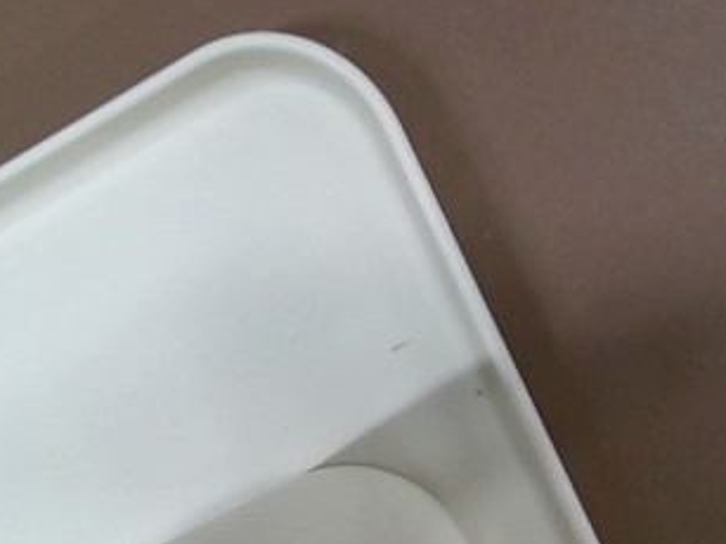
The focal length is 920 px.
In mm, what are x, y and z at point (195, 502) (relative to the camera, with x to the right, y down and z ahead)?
(-41, 57, 229)

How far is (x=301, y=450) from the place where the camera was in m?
0.219

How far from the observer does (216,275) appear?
0.220 metres

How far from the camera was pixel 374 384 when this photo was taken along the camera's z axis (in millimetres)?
211

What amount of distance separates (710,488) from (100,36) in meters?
0.174

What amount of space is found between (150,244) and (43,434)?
0.058 meters

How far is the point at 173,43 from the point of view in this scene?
0.221m

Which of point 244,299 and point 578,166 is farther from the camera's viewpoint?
point 244,299

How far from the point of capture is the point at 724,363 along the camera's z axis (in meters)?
0.190

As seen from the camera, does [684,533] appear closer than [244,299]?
Yes

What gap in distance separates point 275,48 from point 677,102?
8.6 cm

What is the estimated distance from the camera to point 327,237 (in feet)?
0.691

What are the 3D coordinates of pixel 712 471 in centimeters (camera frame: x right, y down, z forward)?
(7.7, 4.4, 19.3)

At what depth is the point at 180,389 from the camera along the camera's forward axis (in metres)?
0.226

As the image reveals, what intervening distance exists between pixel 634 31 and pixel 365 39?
59 millimetres

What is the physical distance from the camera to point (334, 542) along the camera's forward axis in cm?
16.3

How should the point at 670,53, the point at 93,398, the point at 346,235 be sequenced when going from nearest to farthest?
the point at 670,53, the point at 346,235, the point at 93,398

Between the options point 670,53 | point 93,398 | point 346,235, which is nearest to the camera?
point 670,53

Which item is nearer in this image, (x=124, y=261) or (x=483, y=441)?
(x=483, y=441)

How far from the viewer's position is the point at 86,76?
22.8 cm

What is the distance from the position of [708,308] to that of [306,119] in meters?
0.097

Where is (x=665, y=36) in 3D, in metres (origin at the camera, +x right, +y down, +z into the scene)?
(0.063, -0.049, 0.187)
